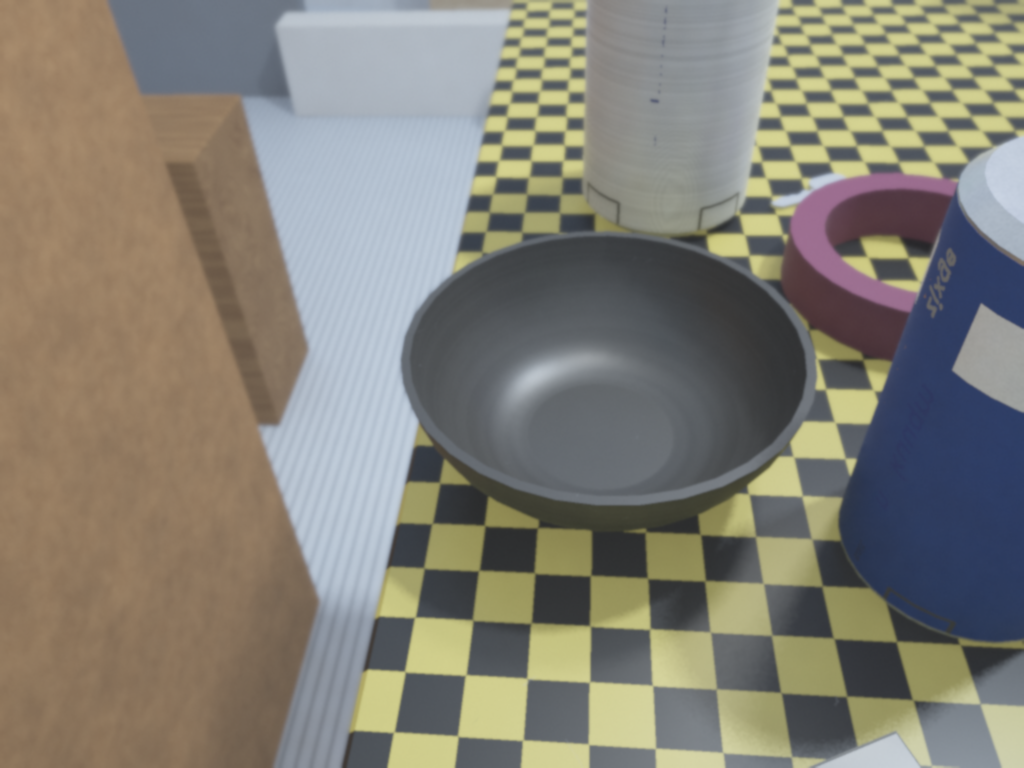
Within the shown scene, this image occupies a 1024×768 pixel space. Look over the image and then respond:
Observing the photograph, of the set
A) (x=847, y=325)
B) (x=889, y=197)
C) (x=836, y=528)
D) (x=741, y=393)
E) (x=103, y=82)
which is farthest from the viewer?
(x=103, y=82)

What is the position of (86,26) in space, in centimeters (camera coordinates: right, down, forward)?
(-33.9, -28.5, 66.5)

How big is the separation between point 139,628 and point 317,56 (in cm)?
205.2

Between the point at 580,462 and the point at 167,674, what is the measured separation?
0.706 metres

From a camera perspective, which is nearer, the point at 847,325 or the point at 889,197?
the point at 847,325

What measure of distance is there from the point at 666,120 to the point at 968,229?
0.183 metres

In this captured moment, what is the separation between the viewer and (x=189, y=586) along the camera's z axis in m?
0.866

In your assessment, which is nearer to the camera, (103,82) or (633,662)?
(633,662)

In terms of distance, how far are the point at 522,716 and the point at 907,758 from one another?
9.3 cm

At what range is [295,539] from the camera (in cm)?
118.7

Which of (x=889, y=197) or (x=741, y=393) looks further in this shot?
(x=889, y=197)

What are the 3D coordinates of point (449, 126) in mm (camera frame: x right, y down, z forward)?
(-186, -767, 2485)

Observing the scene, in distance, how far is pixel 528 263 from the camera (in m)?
0.305

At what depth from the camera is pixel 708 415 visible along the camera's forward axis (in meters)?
0.287

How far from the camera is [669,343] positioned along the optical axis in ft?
1.005

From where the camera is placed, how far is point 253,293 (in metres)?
1.447

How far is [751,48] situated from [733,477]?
0.191 m

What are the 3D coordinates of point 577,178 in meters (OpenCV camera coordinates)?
(0.033, -0.104, 0.423)

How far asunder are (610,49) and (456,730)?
0.257m

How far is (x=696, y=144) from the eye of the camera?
344mm

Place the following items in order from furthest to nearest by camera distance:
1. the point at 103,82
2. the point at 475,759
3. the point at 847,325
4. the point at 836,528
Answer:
the point at 103,82
the point at 847,325
the point at 836,528
the point at 475,759

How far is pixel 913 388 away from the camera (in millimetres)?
201

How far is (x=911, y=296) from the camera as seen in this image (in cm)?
30.4
